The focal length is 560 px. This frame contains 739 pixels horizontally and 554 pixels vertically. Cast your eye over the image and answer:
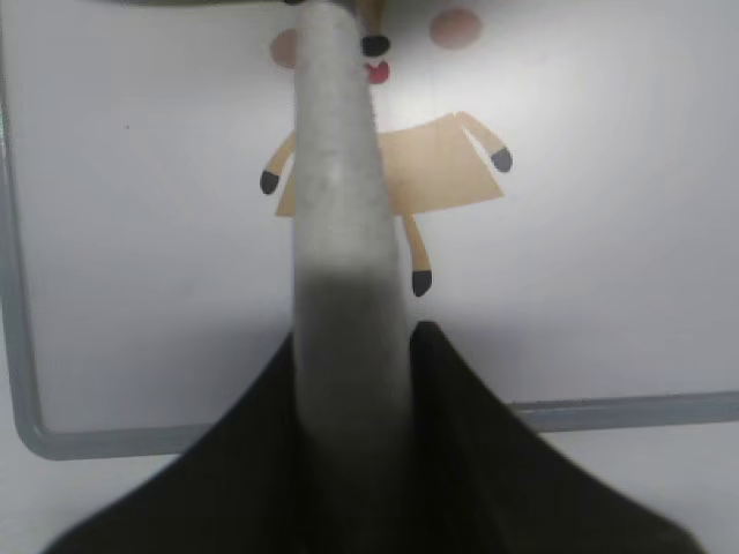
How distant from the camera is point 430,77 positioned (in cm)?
14.6

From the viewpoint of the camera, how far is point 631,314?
143 millimetres

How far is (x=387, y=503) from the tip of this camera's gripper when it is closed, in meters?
0.038

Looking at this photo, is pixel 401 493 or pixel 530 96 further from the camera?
pixel 530 96

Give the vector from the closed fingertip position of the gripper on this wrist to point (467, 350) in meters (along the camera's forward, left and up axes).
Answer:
(0.028, -0.026, 0.001)

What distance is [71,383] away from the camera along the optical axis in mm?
165

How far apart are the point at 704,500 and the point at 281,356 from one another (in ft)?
0.397

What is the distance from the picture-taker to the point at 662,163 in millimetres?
140

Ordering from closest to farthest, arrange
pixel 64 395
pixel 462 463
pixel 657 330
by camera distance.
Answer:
pixel 462 463
pixel 657 330
pixel 64 395

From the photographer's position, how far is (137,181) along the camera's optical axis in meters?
0.158

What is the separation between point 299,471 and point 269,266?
7.4cm

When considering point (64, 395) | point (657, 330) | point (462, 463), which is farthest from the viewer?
point (64, 395)

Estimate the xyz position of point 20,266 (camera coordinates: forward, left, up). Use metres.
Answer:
(0.165, 0.101, -0.003)

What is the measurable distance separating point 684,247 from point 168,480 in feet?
0.419

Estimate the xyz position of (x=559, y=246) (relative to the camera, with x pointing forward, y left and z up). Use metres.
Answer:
(0.144, -0.048, 0.002)

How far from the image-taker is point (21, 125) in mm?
162

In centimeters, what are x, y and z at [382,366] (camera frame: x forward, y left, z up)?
(9.0, -0.2, -1.8)

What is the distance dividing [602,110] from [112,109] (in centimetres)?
13.0

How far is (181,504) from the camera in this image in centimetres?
6.3

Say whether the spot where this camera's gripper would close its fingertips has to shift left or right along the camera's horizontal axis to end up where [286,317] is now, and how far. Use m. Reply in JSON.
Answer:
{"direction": "left", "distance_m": 0.022}

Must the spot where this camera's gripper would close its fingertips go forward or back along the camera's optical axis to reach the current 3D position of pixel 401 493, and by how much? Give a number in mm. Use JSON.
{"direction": "back", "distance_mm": 35}

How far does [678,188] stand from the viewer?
14.0 cm

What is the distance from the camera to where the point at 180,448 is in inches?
6.36

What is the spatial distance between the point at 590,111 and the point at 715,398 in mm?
78

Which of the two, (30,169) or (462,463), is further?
(30,169)
